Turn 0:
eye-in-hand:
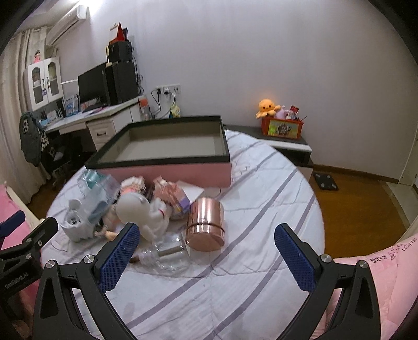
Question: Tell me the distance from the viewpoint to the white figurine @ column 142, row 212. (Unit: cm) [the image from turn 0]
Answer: 17.4 centimetres

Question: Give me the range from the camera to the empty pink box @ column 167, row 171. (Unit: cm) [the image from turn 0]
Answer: 25.8 centimetres

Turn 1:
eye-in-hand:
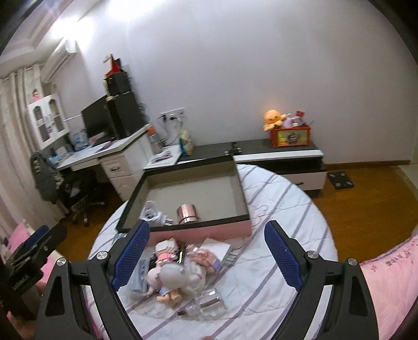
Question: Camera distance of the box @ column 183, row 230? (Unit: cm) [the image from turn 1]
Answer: 28.2 centimetres

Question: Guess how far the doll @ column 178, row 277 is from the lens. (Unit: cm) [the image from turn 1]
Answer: 19.6 centimetres

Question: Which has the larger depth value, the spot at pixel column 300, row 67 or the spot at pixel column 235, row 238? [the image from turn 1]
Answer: the spot at pixel column 300, row 67

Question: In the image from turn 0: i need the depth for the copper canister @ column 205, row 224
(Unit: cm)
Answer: 17.3 centimetres

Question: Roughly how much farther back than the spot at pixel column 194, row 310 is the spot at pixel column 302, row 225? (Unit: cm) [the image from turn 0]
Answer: 7.3 centimetres

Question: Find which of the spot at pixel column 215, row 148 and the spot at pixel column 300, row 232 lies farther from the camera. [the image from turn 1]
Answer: the spot at pixel column 215, row 148

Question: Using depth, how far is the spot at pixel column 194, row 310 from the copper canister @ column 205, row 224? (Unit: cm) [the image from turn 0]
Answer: 9.7 centimetres

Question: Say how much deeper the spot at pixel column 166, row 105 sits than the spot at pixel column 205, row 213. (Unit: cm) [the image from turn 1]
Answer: 98.5 centimetres

